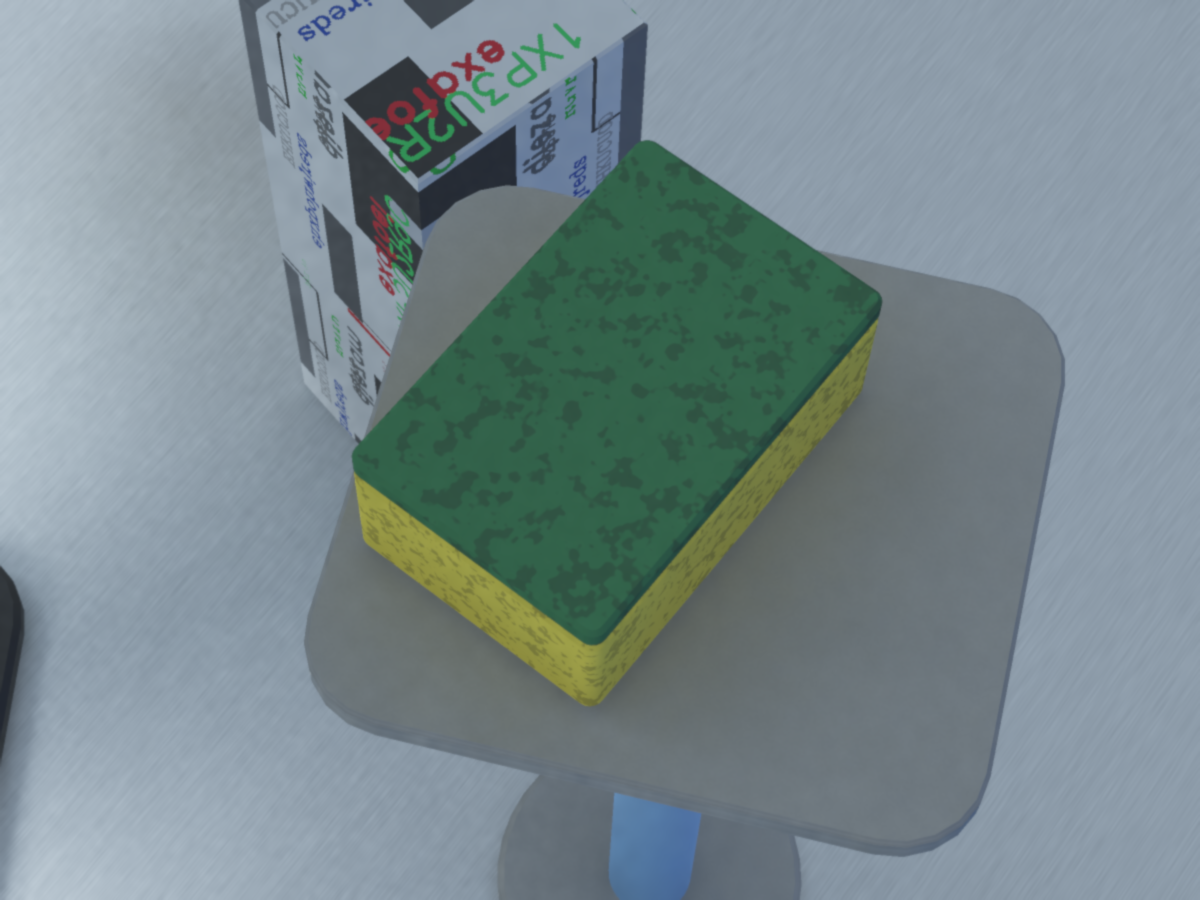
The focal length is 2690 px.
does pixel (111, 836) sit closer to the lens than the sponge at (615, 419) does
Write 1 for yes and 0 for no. 0
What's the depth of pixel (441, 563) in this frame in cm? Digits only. 51.1
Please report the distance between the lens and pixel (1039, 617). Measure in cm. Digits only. 81.8
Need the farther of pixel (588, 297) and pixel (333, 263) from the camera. pixel (333, 263)
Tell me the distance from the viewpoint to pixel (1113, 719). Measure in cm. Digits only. 80.4
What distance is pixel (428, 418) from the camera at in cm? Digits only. 50.5
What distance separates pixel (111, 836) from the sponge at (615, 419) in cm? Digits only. 33.3
